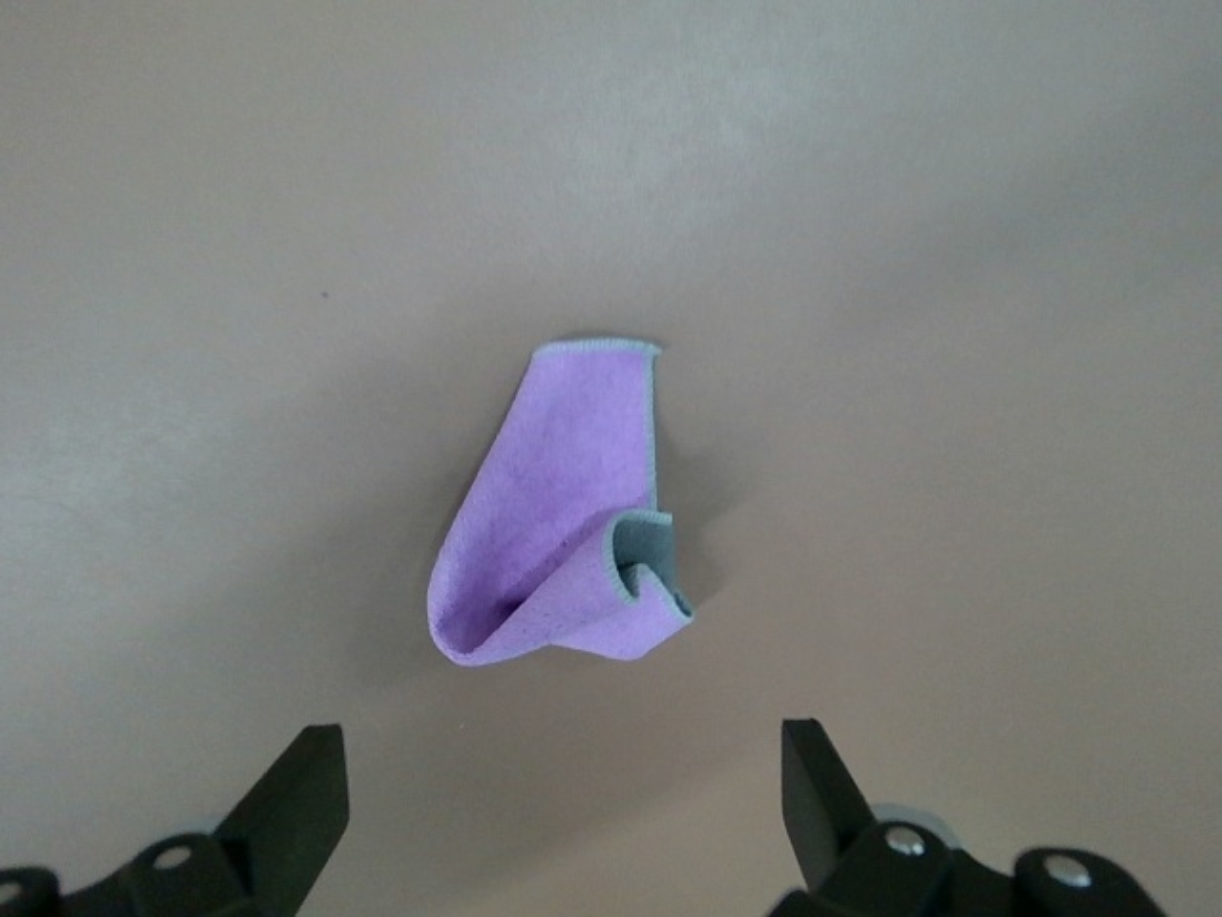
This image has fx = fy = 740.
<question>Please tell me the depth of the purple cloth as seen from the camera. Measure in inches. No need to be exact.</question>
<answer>The camera is separated from the purple cloth by 15 inches.</answer>
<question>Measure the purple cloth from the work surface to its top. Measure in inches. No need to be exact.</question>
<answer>The purple cloth stands 3 inches high.</answer>
